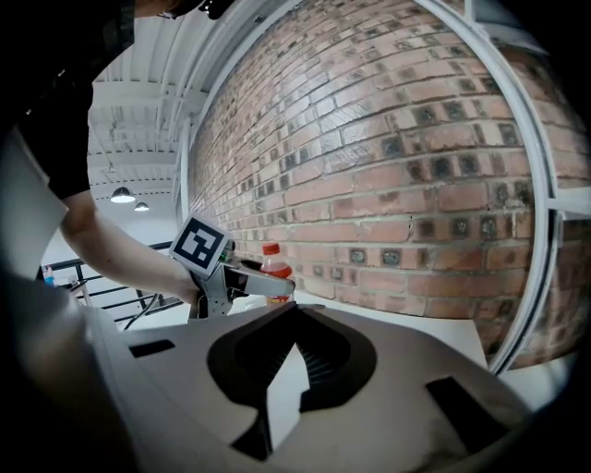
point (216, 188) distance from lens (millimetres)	954
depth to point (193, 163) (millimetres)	1568
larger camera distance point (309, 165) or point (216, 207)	point (216, 207)
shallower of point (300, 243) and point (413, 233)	point (413, 233)
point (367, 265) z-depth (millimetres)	323
